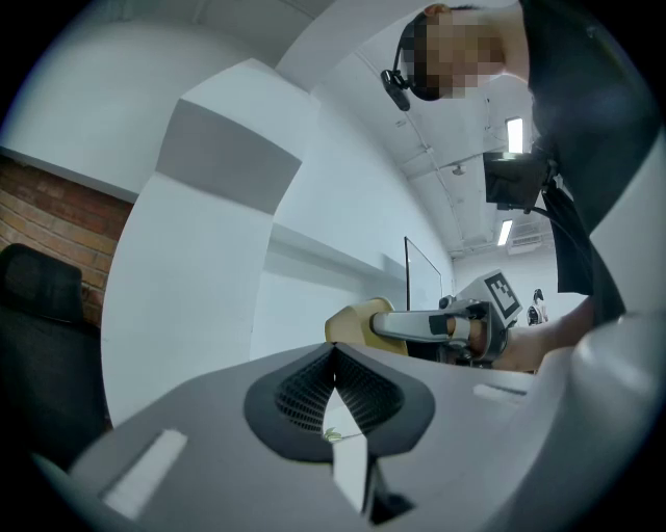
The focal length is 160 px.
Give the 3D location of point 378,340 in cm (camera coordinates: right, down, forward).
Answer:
(4.9, 8.0, 15.4)

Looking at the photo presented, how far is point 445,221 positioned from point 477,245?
189.1 centimetres

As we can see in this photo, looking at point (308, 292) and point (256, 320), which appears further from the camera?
point (308, 292)

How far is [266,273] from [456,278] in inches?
210.68

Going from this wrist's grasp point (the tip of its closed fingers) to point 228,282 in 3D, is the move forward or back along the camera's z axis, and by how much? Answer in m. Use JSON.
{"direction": "forward", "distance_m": 0.264}

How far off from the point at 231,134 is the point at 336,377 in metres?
0.52

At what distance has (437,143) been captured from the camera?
1.48 m

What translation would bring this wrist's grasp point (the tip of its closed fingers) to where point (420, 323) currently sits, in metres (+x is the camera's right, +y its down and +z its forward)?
(0.078, 0.003, 0.025)

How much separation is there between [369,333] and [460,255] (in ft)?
18.09

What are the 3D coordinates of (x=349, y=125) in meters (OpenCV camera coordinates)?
(0.150, -1.228, 1.103)

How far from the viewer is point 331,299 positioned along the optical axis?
0.85 metres

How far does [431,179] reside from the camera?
1.94 meters

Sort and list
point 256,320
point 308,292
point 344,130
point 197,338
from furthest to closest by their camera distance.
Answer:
point 344,130 → point 308,292 → point 256,320 → point 197,338

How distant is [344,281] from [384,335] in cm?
79.5

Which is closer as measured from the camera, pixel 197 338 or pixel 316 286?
pixel 197 338

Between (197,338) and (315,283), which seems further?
(315,283)

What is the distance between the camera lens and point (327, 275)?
0.85 metres

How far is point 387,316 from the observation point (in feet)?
0.48

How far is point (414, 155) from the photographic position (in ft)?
5.45

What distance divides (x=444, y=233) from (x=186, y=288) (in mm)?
4245

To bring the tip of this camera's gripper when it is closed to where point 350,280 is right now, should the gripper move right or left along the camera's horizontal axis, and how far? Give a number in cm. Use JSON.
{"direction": "right", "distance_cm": 10.6}

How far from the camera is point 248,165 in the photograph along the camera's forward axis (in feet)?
1.17

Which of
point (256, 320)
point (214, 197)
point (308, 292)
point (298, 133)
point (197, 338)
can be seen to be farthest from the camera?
point (308, 292)

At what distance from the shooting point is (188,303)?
29.9 cm

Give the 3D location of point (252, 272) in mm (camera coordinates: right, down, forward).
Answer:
(-229, 22, 424)

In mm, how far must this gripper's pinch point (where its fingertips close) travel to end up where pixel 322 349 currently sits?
20

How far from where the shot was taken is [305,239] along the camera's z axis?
0.63 meters
